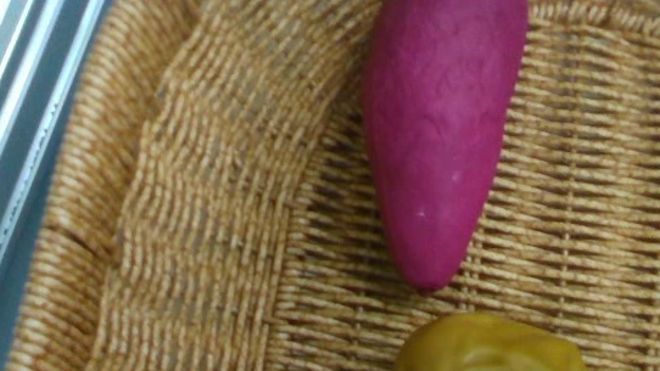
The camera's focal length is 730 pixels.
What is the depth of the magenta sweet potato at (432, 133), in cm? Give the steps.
Physical size ≈ 4.1 cm
Edges: (364, 118), (499, 148)
Apparent size = √((499 − 364)² + (148 − 118)²) = 138 px
Depth = focal length × physical size / apparent size = 730 × 4.1 / 138 = 21.7 cm
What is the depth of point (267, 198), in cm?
24.1
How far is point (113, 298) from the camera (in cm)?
19.6
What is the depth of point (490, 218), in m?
0.242
